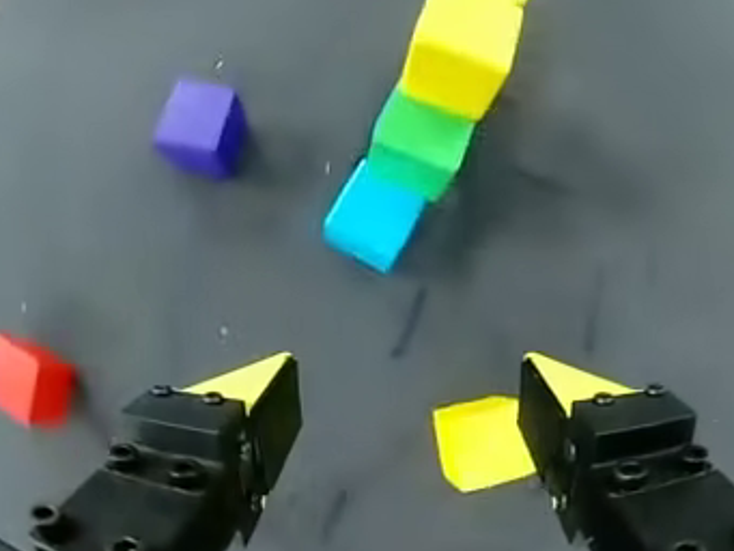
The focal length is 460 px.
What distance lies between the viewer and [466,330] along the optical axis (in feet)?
0.628

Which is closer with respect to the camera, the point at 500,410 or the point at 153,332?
the point at 500,410

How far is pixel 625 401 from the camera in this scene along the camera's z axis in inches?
2.95

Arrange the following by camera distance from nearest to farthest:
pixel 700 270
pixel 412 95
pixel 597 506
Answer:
1. pixel 597 506
2. pixel 412 95
3. pixel 700 270

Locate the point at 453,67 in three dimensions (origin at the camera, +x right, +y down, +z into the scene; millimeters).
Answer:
(25, -61, 122)

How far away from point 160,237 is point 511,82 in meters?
0.192

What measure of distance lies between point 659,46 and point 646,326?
0.193 m

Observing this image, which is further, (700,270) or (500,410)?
(700,270)

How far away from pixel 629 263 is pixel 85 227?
0.879 feet

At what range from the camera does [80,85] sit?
202 mm

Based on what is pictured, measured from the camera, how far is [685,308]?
198 mm

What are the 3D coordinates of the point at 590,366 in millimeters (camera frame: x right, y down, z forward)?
(101, 46, 191)

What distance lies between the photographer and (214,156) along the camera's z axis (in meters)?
0.173

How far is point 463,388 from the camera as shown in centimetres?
18.7

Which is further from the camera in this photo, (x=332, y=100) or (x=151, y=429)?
(x=332, y=100)

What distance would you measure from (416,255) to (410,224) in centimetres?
3.1

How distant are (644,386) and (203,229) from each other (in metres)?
0.220

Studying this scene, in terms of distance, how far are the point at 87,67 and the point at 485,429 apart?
26.8 centimetres

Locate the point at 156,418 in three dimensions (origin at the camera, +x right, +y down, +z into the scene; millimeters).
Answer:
(-40, 28, 77)

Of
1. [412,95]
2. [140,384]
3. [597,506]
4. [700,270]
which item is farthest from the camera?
[700,270]

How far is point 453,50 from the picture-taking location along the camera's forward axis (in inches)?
4.59

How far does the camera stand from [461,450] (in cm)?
15.5

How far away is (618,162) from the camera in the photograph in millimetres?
211
